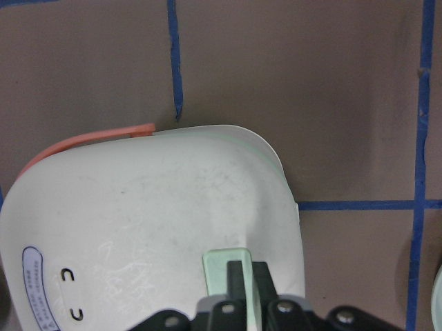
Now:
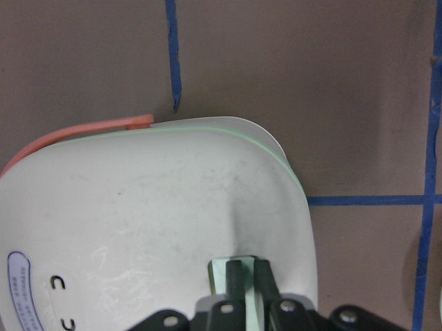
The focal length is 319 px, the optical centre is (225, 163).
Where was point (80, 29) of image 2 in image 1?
[89, 45]
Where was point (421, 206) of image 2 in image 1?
[412, 211]
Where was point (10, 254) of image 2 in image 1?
[24, 249]
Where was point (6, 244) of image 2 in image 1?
[21, 240]
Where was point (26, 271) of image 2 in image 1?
[39, 264]
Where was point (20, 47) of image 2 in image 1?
[33, 61]
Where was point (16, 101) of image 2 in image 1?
[29, 111]
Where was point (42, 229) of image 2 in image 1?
[54, 225]
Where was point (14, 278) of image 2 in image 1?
[28, 271]
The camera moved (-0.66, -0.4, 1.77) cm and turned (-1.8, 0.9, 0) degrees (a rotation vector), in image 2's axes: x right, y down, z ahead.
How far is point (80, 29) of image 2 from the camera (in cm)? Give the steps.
Match in image 1: (89, 45)
Lens distortion: small
Corrected for the turn = (89, 45) rotated by (1.8, -0.9, 0) degrees = (81, 33)
Parallax in y = 33 - 29 = 4 px, too small to triangulate
Depth by eye ≈ 32.1 cm
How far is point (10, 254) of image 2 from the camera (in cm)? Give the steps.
Match in image 1: (24, 249)
Lens distortion: small
Corrected for the turn = (24, 249) rotated by (1.8, -0.9, 0) degrees = (19, 239)
Parallax in y = 239 - 254 = -15 px
Pixels from centre = 239 - 163 = 76 px
Depth = (focal length * move down - pixels from centre * move ahead) / parallax = (319 * (-0.4) - 76 * 1.77) / (-15) = (-127.6 - 134.52) / (-15) = -262.12 / (-15) = 17.5 cm
